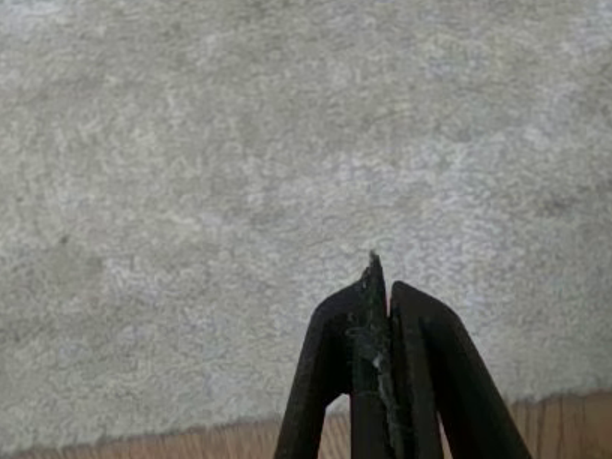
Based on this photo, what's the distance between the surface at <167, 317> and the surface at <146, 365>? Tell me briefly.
About 0.028 metres apart.
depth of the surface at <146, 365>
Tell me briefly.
Depth: 0.479 metres.
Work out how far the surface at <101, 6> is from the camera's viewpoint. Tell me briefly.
Maybe 0.435 metres.
